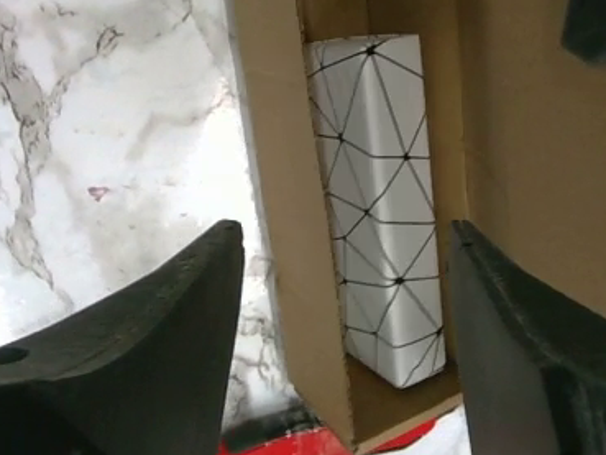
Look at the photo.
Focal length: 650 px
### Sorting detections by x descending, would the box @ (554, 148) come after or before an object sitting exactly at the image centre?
before

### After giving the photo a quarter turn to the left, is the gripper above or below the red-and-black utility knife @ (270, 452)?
above

